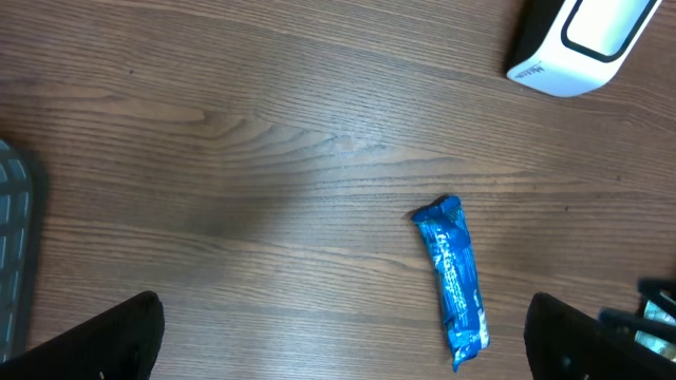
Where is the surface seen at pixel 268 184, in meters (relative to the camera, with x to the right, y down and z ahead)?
(-0.074, -0.007, 0.354)

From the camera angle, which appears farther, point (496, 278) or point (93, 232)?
point (496, 278)

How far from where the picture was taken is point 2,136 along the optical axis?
0.309m

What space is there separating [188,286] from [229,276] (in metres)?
0.043

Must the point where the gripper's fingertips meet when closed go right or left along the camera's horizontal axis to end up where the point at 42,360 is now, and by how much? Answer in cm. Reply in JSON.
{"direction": "left", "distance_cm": 5.2}

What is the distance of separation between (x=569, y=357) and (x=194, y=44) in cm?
36.3

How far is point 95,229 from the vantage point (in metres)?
0.331

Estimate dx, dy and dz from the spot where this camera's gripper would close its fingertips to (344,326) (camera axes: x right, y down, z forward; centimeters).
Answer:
(0.6, 12.0, 29.2)

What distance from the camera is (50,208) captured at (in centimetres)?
32.2

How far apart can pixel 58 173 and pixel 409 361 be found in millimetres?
421

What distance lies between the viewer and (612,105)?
0.412 meters

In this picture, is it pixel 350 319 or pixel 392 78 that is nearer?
pixel 392 78

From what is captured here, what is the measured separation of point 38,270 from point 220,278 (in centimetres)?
16.9

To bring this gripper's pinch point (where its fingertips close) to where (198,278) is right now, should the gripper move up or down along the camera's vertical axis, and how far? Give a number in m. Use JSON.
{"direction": "down", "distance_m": 0.056}

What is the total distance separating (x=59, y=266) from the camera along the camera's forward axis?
0.330m

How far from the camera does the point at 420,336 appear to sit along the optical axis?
406mm

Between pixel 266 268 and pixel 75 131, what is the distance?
0.735ft

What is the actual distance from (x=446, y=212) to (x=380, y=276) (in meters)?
0.102

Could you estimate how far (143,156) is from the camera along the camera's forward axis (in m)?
0.331

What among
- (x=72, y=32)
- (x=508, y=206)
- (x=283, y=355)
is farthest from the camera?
(x=508, y=206)

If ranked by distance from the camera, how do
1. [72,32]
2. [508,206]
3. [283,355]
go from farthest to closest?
1. [508,206]
2. [283,355]
3. [72,32]

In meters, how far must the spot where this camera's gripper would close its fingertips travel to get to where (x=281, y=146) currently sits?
0.275

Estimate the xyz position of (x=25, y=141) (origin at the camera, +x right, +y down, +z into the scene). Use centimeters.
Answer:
(-29.0, -4.5, 31.2)

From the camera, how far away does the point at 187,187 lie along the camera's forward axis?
34.1cm

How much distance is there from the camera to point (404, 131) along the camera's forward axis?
37.2 cm

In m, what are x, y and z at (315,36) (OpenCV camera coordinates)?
(-0.025, -0.156, 0.344)

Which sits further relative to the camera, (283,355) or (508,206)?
(508,206)
